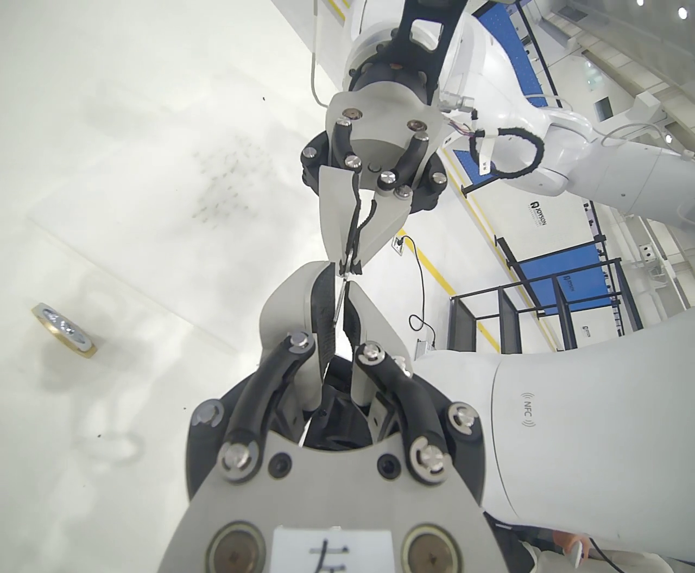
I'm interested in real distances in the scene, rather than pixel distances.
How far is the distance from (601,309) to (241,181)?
213.25 inches

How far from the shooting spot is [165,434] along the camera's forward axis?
0.205 m

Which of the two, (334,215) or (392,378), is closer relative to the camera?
(392,378)

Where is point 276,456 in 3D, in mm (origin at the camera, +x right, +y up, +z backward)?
(-15, -42, -62)

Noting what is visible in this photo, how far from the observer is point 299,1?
172.2 centimetres

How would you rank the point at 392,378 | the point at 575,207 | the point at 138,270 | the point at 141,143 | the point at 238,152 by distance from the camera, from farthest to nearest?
the point at 575,207
the point at 238,152
the point at 141,143
the point at 138,270
the point at 392,378

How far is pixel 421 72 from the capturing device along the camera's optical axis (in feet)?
0.565

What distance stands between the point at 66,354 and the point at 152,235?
11.4cm

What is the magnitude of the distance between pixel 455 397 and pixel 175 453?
32.8cm

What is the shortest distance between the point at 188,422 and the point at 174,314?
95mm

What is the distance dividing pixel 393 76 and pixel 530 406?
0.356 meters

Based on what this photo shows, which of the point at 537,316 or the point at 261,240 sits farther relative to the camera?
the point at 537,316

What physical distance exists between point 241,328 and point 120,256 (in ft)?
0.402

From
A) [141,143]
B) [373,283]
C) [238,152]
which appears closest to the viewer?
[141,143]

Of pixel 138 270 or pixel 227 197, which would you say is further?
pixel 227 197

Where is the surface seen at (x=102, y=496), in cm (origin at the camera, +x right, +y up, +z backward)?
(-16.9, -15.1, -16.8)

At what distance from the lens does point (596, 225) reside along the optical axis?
2923mm

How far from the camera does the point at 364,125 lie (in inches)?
5.89

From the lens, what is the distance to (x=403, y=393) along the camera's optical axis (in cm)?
7.3

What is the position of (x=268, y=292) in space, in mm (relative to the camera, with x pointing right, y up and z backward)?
(-81, -7, -303)

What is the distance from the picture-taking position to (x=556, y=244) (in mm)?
3366

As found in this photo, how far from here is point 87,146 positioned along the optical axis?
0.207 metres

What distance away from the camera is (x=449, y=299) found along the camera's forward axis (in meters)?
2.244
